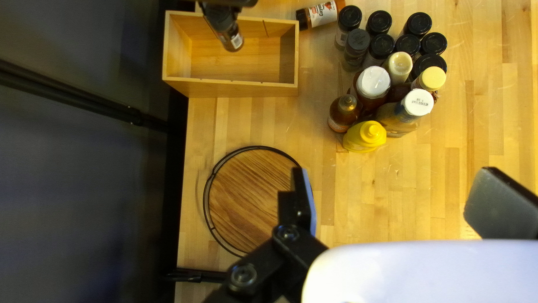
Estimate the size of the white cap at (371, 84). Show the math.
True size ≈ 5.8 cm
Opposite edges: (362, 95), (385, 69)
Size in the image = sqrt((385 - 362)^2 + (95 - 69)^2) = 35 px
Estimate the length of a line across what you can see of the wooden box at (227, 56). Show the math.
True size ≈ 29.2 cm
Opposite edges: (163, 53), (297, 60)
Size in the image = sqrt((297 - 163)^2 + (60 - 53)^2) = 134 px
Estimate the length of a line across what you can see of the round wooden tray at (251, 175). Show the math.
True size ≈ 24.1 cm
Opposite edges: (223, 247), (264, 146)
Size in the image = sqrt((264 - 223)^2 + (247 - 146)^2) = 109 px
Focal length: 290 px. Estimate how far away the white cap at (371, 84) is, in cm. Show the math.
Depth = focal length * true size / size in the image = 290 * 5.8 / 35 = 48.1 cm
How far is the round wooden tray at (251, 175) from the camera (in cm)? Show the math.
Depth = focal length * true size / size in the image = 290 * 24.1 / 109 = 64.1 cm
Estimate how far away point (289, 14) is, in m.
0.70
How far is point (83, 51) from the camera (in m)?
0.61
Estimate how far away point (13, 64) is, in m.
0.47
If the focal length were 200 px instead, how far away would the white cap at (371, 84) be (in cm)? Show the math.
Depth = focal length * true size / size in the image = 200 * 5.8 / 35 = 33.1 cm
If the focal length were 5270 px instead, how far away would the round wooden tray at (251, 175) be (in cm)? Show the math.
Depth = focal length * true size / size in the image = 5270 * 24.1 / 109 = 1165.2 cm
